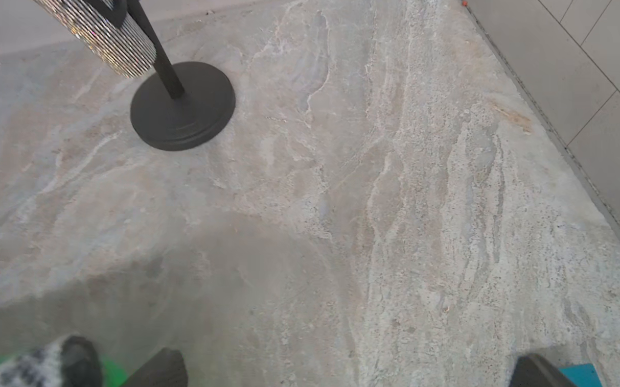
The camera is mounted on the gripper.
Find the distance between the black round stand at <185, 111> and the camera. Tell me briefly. The camera is 39.3 centimetres from the black round stand at <185, 111>.
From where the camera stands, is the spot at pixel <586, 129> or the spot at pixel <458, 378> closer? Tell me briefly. The spot at pixel <458, 378> is the nearer one.
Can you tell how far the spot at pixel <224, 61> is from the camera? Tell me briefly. That's 44.4 centimetres.
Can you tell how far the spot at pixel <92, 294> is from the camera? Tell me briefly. It's 33.4 centimetres away.
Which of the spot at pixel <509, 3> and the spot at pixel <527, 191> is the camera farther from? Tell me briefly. Farther: the spot at pixel <509, 3>
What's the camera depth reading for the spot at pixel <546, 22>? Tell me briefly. It's 35.6 centimetres away.
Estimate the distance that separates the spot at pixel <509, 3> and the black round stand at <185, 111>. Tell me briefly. They're about 42.2 centimetres apart.
